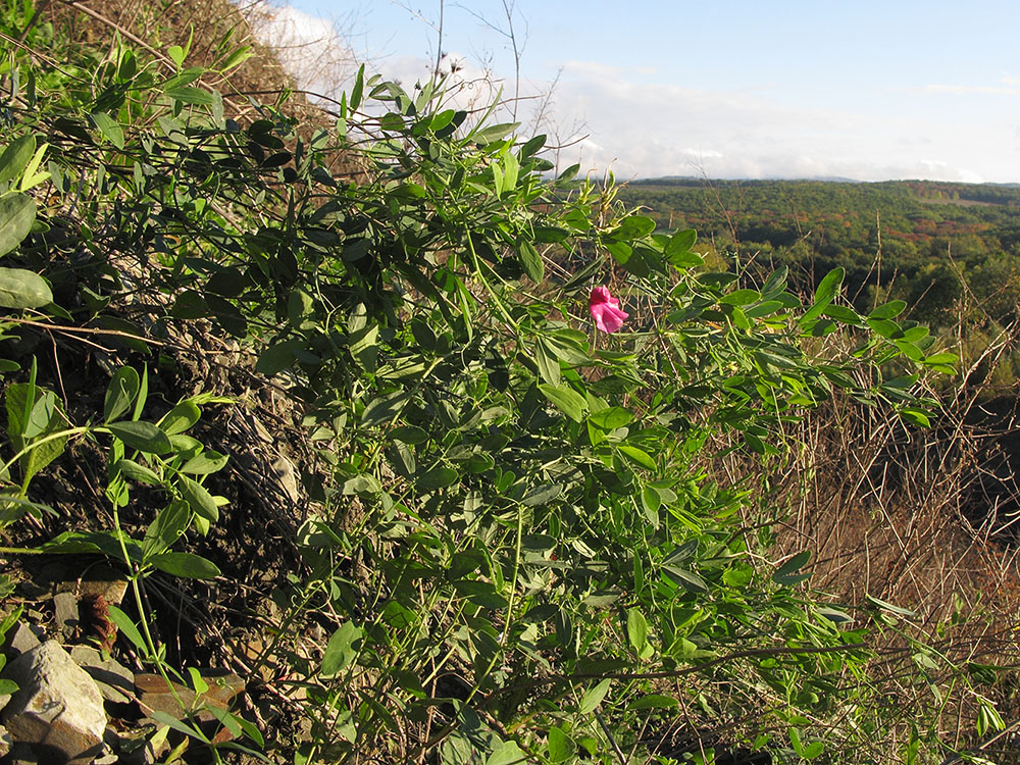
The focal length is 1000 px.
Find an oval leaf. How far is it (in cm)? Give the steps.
Position in the image: (186, 565)
Edge pixels: (149, 559), (218, 571)
Size in the image = √((218 - 149)² + (571 - 559)²) = 70 px
True size ≈ 4.8 cm
Depth = focal length × true size / size in the image = 1000 × 4.8 / 70 = 68.6 cm
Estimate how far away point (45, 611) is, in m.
0.855
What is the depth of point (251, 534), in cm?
100.3
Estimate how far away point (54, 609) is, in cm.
85.8
